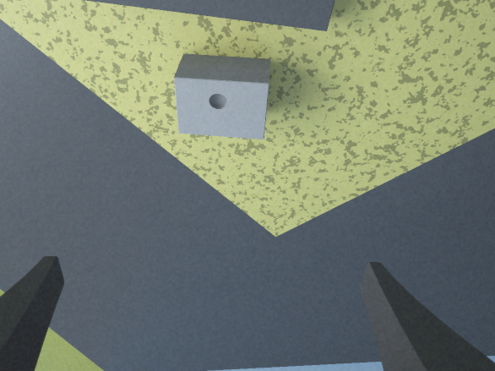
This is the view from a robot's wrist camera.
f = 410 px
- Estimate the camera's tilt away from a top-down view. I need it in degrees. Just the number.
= 44
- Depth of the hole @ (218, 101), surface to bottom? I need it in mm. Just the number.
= 5
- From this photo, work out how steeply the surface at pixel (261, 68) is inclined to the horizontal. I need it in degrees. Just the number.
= 90
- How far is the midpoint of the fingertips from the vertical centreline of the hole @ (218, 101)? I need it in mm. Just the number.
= 52
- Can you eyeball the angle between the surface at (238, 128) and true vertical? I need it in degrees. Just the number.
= 90
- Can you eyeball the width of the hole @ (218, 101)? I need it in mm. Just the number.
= 13
